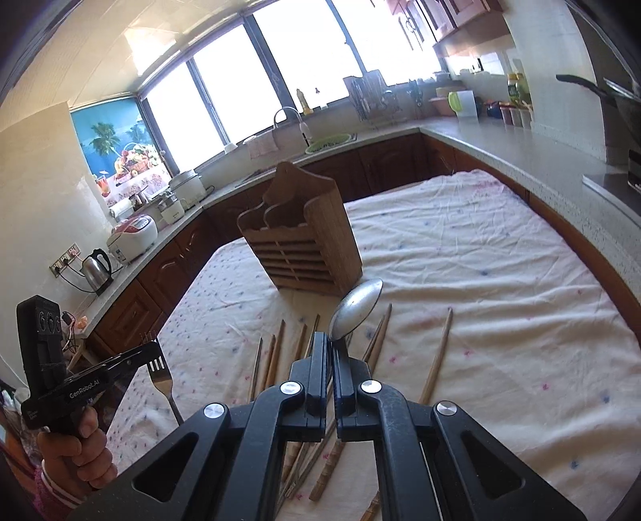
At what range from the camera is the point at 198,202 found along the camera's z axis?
172.7 centimetres

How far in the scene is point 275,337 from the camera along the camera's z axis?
317 mm

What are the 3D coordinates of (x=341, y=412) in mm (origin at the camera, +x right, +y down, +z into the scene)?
(5, 45, 72)

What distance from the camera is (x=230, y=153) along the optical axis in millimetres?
1764

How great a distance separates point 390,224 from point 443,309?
0.23 m

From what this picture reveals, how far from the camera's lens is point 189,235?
52.74 inches

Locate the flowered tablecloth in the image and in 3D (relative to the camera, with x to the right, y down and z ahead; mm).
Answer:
(500, 288), at (202, 16, 233)

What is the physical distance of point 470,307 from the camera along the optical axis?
23.5cm

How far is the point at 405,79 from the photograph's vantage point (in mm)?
1347

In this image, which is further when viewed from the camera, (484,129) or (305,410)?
(484,129)

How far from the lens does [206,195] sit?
6.030ft

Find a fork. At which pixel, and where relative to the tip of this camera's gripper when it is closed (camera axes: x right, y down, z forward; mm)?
(160, 376), offset (-169, 67, 64)

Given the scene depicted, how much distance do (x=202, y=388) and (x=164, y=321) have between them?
3.336 ft

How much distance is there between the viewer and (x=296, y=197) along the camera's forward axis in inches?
13.09

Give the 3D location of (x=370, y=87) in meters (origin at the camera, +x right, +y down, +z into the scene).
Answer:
(0.282, -1.174, 1.199)

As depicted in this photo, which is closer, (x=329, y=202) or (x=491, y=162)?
(x=329, y=202)

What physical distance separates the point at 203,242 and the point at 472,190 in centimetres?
149.4

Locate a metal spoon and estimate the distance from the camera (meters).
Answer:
(356, 308), 0.110 meters

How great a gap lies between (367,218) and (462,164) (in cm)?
46.3

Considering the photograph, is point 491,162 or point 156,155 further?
point 156,155
